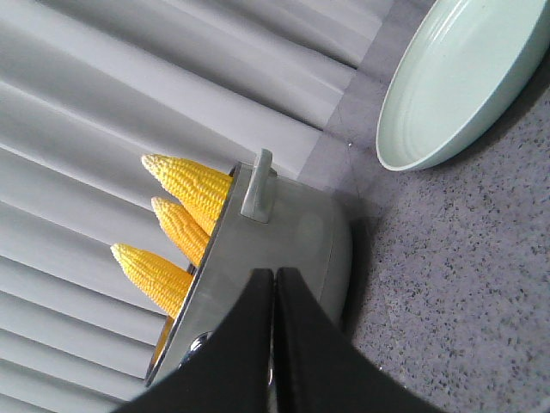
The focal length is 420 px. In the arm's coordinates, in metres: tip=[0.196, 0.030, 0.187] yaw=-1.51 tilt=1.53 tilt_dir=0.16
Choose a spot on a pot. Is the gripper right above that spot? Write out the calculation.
Pot: at (292, 250)
Where the gripper would land: right of the image
Gap right in the image ≈ -0.103 m
Gap up in the image ≈ 0.197 m
Image right, in the arm's axes = (cos(yaw), sin(yaw)) = (cos(-1.51), sin(-1.51)) = (0.061, -0.998)
Image up, in the arm's axes = (-sin(yaw), cos(yaw)) = (0.998, 0.061)
Move = gap right × image right + gap up × image up = -0.103 × (0.061, -0.998) + 0.197 × (0.998, 0.061) = (0.190, 0.115) m
Target = tip + move = (0.196, 0.030) + (0.190, 0.115) = (0.386, 0.145) m
Length of the move = √(0.190² + 0.115²) = 0.222 m
Lined up (within 0.02 m)? 0.222 ≥ 0.02, so no
